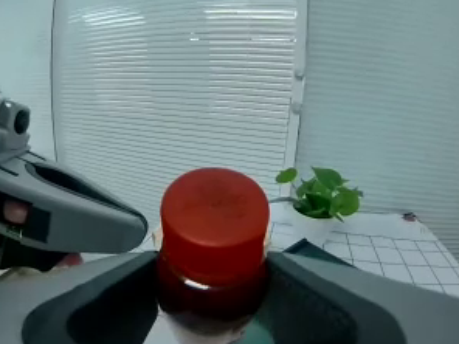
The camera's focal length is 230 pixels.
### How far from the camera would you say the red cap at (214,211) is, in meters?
0.078

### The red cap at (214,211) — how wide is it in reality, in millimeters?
34

